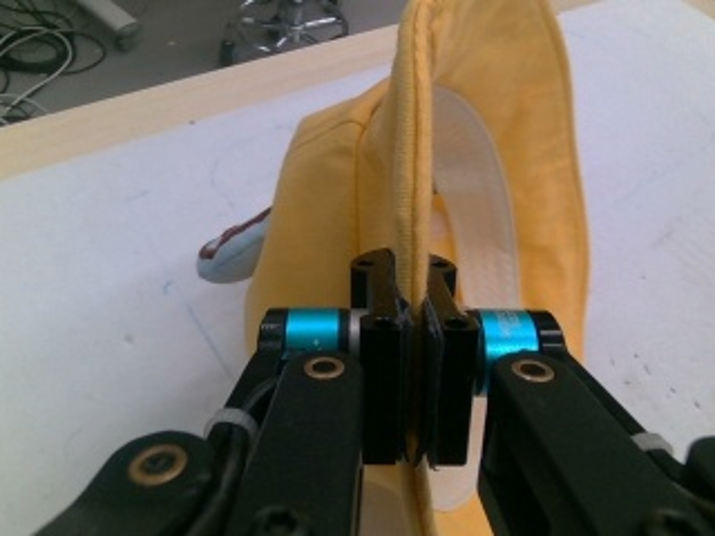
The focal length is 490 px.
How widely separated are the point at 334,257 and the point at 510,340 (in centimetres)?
8.1

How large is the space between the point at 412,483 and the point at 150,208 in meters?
0.246

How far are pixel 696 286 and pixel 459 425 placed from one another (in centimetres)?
31.2

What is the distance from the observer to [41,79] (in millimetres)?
1216

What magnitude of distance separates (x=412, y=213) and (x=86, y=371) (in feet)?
0.658

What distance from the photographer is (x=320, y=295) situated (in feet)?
0.512

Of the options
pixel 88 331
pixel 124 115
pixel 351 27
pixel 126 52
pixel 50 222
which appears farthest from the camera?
pixel 351 27

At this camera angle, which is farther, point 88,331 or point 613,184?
point 613,184

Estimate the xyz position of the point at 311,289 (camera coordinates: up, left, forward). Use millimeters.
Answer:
(-7, 15, 159)

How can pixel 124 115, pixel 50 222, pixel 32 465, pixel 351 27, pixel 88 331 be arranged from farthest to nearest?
pixel 351 27, pixel 124 115, pixel 50 222, pixel 88 331, pixel 32 465

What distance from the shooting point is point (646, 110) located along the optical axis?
1.407 ft

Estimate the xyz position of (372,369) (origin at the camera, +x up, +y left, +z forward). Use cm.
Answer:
(-1.7, -0.2, 8.3)

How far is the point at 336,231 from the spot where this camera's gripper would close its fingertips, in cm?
4.7

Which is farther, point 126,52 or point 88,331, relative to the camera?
point 126,52

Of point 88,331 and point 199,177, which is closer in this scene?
point 88,331

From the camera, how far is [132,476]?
5.3cm

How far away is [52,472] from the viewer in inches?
7.92

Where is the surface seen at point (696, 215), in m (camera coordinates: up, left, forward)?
(0.039, -0.251, 0.360)

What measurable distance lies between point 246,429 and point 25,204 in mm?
277

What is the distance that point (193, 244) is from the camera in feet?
0.905

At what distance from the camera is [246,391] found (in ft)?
0.245

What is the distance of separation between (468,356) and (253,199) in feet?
0.796

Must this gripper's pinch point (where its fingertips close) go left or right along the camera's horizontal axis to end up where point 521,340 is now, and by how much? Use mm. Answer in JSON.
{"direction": "right", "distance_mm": 20}

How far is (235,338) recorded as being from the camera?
24.8cm

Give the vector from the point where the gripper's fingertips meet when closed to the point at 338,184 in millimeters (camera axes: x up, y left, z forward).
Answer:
(34, 14, 40)

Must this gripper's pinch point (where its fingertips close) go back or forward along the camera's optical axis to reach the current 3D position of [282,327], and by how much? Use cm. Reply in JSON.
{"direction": "back", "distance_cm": 2.7}

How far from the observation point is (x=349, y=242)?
0.151 meters
